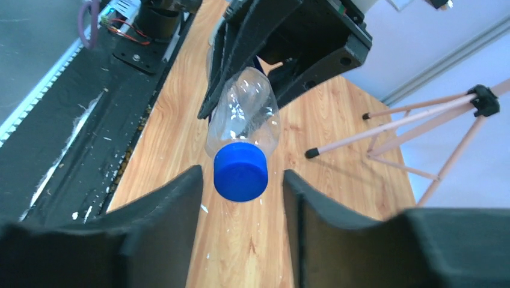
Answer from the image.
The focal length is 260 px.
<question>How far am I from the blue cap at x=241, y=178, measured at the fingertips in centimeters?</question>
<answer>It measures 1.5 centimeters.</answer>
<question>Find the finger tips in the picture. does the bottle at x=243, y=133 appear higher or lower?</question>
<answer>In the picture, the bottle at x=243, y=133 appears higher than the finger tips.</answer>
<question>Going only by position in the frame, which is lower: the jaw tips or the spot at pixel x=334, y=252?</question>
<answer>In the frame, the spot at pixel x=334, y=252 appears lower than the jaw tips.</answer>
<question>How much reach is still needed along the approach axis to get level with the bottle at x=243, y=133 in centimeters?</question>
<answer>2.1 centimeters.</answer>
